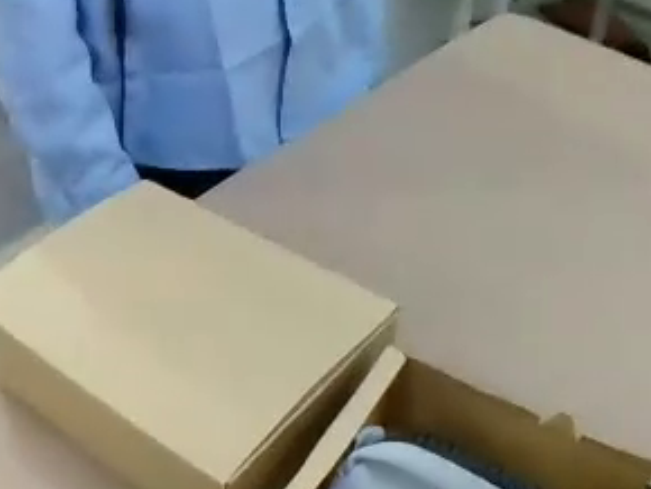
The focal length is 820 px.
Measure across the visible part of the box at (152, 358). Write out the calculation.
Actual size ≈ 19.2 cm
Endpoints: (84, 450), (246, 232)
Apparent size = √((246 − 84)² + (450 − 232)²) = 272 px
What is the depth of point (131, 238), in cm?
57.1
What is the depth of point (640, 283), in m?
0.728
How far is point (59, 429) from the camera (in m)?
0.545
